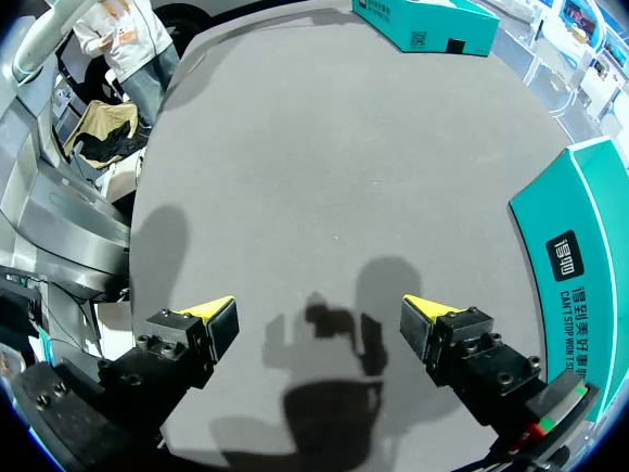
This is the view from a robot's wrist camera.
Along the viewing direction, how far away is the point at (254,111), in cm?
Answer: 35.9 centimetres
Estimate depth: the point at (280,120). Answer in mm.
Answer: 341 millimetres
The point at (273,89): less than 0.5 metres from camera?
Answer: Yep
